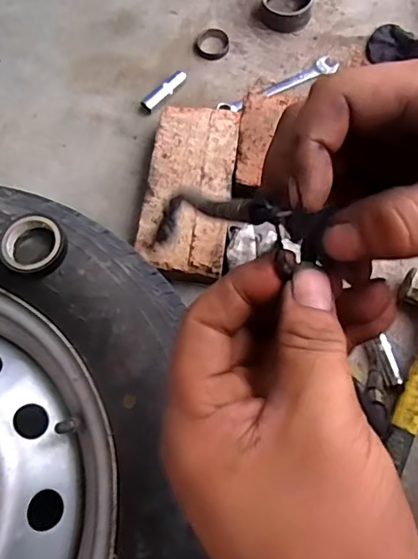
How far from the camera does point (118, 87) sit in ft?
2.52

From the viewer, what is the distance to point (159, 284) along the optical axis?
1.647 ft

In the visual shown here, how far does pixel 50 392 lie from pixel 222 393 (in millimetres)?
368

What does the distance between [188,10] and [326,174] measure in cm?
71.3

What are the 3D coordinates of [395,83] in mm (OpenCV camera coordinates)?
(65, -69, 183)

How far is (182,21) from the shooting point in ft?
2.57

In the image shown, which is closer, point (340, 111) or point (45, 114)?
point (340, 111)

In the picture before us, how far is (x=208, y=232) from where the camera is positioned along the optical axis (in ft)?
2.13

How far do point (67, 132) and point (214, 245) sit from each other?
0.29 m

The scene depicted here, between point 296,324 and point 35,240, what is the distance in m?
0.37

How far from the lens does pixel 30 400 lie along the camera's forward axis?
509mm

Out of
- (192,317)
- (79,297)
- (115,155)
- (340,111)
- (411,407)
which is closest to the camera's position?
(340,111)

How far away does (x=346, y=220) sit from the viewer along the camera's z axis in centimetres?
19.3

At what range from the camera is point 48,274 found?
490 millimetres

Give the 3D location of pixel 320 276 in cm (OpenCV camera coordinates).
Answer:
(4.2, -0.2, 20.3)

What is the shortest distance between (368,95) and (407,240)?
5.2cm

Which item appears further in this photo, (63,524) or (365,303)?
(63,524)

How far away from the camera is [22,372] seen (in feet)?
1.71

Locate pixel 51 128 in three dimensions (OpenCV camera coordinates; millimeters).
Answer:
(-228, -219, 758)

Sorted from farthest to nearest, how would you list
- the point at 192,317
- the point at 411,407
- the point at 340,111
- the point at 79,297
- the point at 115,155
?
the point at 115,155 → the point at 411,407 → the point at 79,297 → the point at 192,317 → the point at 340,111

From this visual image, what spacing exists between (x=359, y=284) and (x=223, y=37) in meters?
0.67

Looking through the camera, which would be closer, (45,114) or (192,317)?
(192,317)

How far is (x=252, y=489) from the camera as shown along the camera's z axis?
17.1 cm
